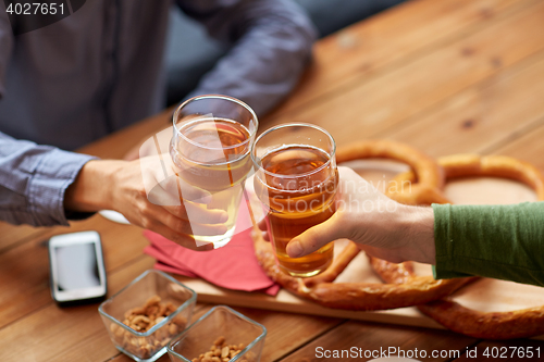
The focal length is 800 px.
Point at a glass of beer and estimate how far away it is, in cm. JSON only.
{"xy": [214, 153], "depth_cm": 73.1}
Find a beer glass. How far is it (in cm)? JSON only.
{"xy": [296, 189], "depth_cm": 73.4}
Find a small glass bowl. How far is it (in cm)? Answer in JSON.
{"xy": [137, 300], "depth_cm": 85.5}
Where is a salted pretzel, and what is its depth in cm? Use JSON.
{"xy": [350, 251], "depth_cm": 88.9}
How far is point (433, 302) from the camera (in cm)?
84.3
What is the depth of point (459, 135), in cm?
107.3
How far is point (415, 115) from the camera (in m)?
1.114
